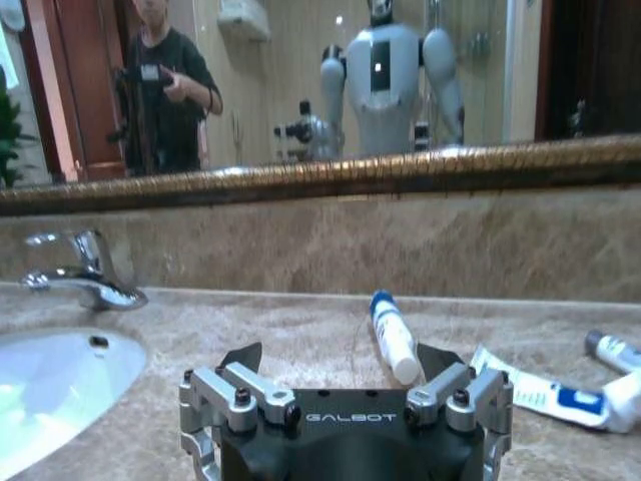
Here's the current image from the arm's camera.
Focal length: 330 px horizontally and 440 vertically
Is the surface at x=387, y=167 at a shallower depth than the surface at x=217, y=40? Yes.
Is the surface at x=443, y=305 at a shallower depth than the surface at x=253, y=137? Yes.
Is the surface at x=227, y=43 at a shallower depth than the surface at x=261, y=100? Yes.
Can you tell how far the surface at x=230, y=57 is from the camera, in metres? 2.46
